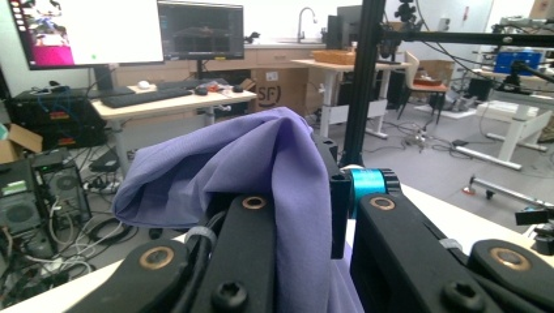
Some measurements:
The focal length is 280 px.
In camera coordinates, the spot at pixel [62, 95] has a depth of 2.24 metres.
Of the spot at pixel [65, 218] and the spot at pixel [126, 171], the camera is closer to the spot at pixel [65, 218].
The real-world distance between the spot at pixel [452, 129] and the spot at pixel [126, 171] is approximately 3.26 metres.
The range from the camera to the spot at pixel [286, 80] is 2.69 metres.
